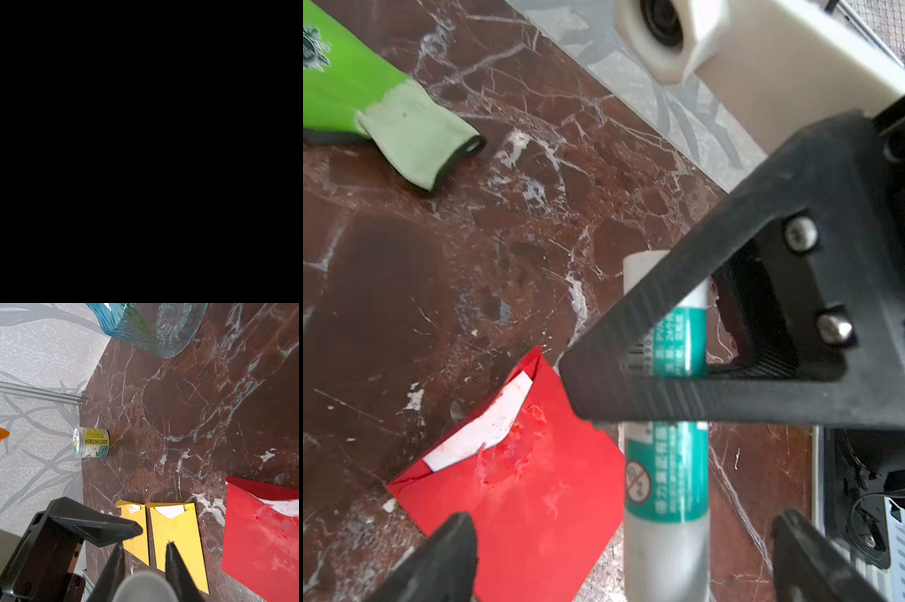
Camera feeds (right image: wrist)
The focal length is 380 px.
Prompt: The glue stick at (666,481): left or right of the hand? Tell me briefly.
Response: For the glue stick at (666,481), it's right.

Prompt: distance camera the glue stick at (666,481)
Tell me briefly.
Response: That's 9.6 cm.

